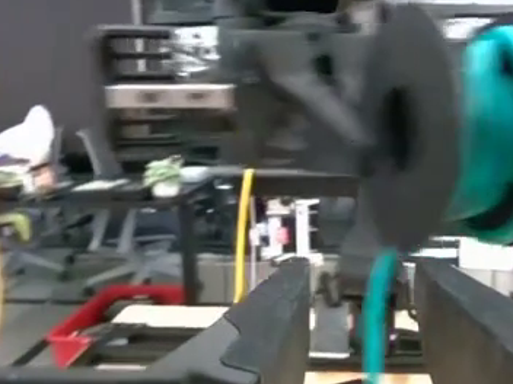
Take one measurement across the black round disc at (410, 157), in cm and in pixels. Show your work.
True size ≈ 6.4 cm
Opposite edges: (410, 6), (410, 249)
Apparent size = 249 − 6 = 243 px
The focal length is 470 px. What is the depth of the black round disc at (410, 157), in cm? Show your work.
Distance from the camera = focal length × true size ÷ apparent size = 470 × 6.4 ÷ 243 = 12.4 cm
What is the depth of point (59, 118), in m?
3.216
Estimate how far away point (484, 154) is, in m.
0.116
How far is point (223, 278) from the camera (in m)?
2.946
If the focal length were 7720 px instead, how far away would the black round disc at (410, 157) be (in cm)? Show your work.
Distance from the camera = focal length × true size ÷ apparent size = 7720 × 6.4 ÷ 243 = 203.3 cm
